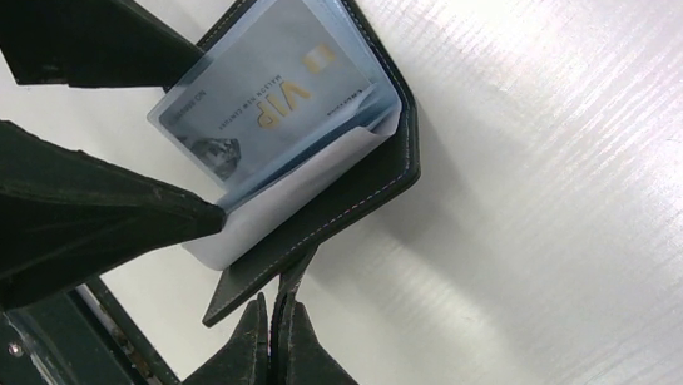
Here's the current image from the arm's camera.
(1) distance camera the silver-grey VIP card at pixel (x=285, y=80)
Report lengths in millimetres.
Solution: 211 millimetres
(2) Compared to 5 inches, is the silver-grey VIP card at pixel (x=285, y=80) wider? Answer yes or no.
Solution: No
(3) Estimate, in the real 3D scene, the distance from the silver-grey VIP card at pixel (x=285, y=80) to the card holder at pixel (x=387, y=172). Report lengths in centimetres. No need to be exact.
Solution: 8 centimetres
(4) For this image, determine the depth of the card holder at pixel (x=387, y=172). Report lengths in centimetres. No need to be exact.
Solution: 15 centimetres
